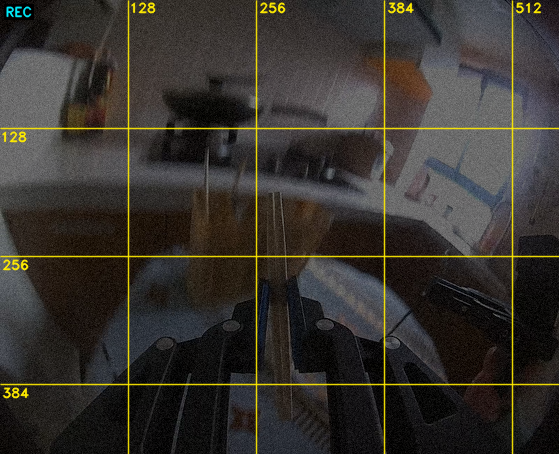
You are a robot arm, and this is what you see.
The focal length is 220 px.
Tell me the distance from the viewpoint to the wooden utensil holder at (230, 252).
around 8.9 in
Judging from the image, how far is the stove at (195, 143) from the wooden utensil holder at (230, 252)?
around 17.3 in
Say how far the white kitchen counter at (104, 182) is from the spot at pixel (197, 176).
around 6.8 in
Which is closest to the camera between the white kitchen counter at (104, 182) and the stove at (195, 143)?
the white kitchen counter
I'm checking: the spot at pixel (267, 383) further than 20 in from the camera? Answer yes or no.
no
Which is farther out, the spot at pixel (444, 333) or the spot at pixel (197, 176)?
the spot at pixel (444, 333)
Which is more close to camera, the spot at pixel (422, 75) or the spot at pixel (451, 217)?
the spot at pixel (422, 75)
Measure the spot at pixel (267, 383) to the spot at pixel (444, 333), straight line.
around 39.4 in
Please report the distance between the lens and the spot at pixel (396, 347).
around 2.5 in
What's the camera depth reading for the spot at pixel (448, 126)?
around 43.9 in
